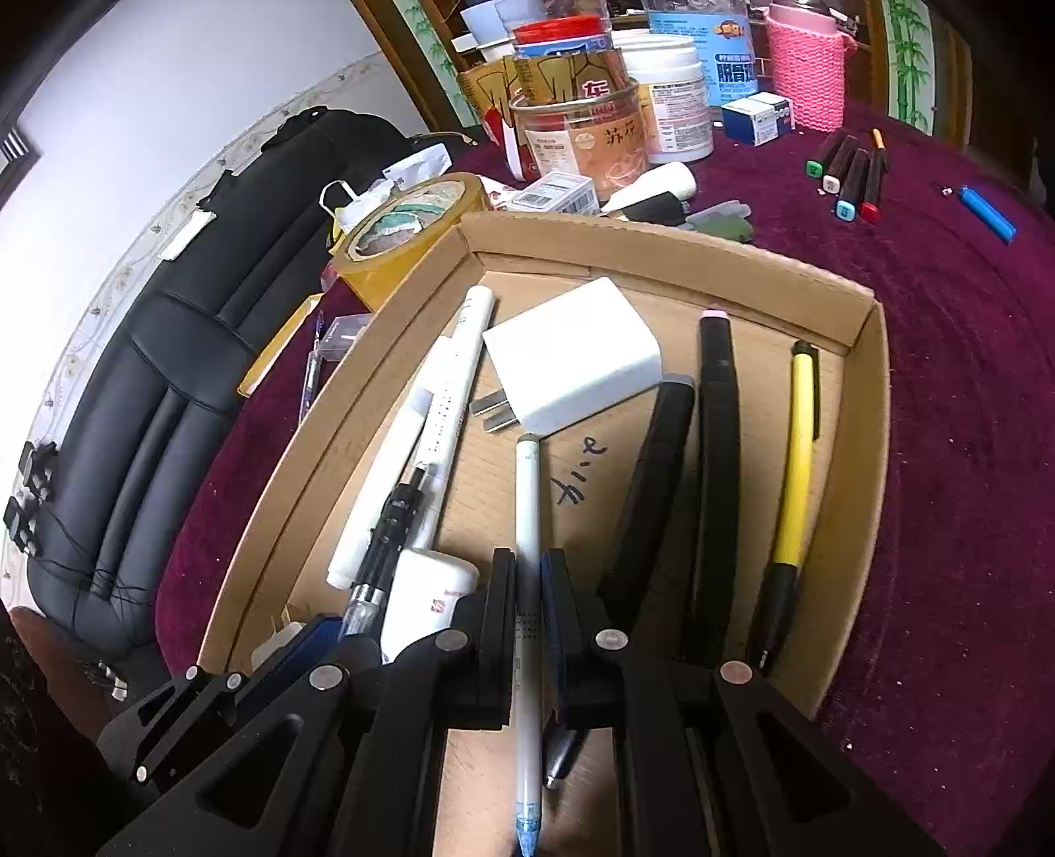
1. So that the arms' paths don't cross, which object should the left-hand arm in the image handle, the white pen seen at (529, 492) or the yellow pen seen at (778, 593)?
The white pen.
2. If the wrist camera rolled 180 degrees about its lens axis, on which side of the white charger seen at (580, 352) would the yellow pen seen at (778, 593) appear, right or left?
Left.
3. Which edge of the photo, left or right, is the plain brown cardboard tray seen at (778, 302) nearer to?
Right.
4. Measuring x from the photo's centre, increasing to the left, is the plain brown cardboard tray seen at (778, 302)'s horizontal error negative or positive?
Negative.
